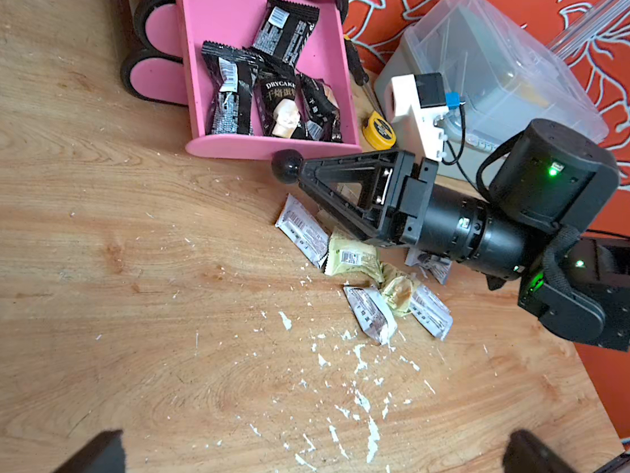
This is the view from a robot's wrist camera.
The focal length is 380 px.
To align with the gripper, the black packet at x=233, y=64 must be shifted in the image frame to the right.
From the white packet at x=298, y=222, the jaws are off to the right as seen in the photo.
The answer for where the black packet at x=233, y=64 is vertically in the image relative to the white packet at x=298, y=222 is up.
